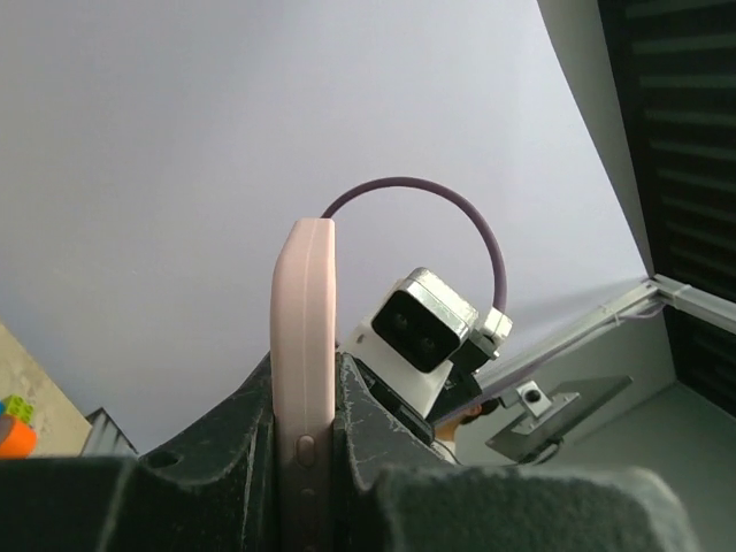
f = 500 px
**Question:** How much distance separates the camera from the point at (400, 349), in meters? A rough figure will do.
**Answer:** 0.26 m

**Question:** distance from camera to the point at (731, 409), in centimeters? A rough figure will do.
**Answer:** 307 cm

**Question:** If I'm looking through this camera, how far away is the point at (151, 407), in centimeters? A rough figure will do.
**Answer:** 76 cm

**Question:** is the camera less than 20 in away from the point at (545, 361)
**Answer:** no

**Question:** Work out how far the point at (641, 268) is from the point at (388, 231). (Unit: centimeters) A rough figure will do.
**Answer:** 49 cm

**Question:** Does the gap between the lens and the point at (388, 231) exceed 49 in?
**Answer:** no

